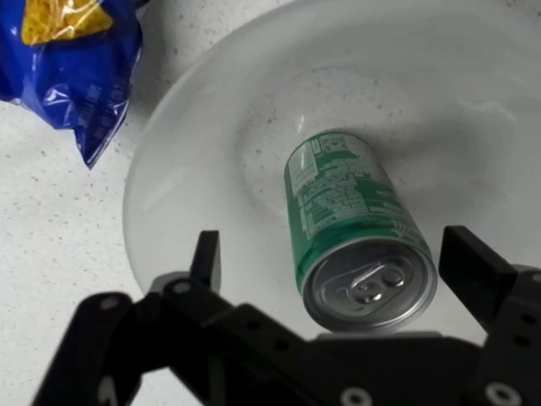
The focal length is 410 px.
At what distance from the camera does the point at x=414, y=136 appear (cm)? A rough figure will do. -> 25 cm
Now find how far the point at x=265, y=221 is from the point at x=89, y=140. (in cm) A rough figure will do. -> 12 cm
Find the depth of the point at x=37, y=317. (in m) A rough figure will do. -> 0.32 m
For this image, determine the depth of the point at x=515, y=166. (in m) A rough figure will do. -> 0.26 m
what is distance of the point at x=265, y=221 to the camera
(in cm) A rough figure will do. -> 27 cm
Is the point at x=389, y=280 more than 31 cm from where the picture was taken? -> no
